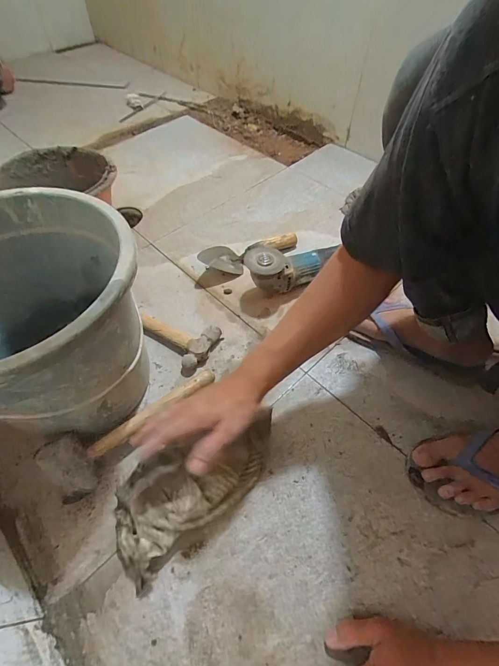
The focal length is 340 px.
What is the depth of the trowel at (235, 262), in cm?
77.8
